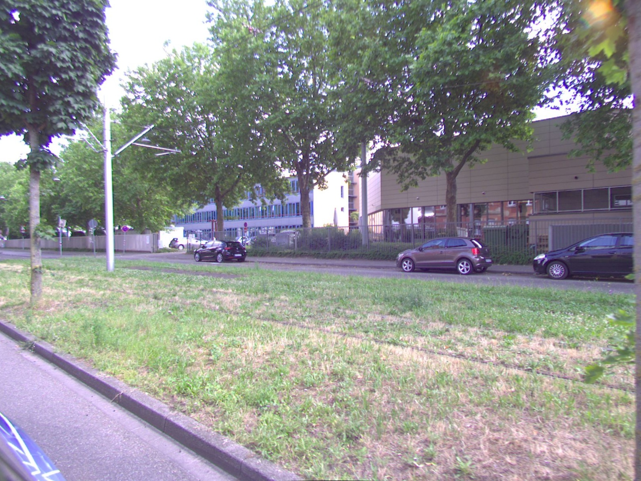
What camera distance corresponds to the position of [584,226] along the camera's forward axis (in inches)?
632

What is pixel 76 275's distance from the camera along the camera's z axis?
651 inches

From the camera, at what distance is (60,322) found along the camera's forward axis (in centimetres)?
689

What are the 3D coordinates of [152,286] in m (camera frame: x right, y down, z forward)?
(-5.00, 1.33, 12.15)

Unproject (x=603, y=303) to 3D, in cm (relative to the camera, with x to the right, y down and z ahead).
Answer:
(559, 121, 768)

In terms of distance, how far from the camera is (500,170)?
83.3 feet

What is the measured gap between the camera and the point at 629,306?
7.37 m

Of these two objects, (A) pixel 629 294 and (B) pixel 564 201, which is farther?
(B) pixel 564 201

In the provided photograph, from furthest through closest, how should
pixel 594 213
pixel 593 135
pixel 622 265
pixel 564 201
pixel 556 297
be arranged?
pixel 564 201 → pixel 594 213 → pixel 593 135 → pixel 622 265 → pixel 556 297

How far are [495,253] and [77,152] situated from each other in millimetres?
39772

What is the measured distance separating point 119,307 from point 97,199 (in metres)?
37.6

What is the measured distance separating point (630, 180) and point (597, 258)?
8183 mm

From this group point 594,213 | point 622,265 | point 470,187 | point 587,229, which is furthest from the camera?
point 470,187

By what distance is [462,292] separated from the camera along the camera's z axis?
30.1ft

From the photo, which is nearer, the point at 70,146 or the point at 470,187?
the point at 470,187

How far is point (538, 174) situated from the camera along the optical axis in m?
19.9

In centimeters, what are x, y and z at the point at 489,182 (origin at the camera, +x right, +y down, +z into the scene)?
(1110, -367, 2583)

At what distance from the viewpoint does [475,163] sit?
26.5m

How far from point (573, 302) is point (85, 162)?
150 feet

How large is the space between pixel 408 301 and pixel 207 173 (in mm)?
31136

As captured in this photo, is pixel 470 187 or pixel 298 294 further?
pixel 470 187

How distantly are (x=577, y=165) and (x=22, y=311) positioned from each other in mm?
21563

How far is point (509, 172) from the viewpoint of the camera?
985 inches
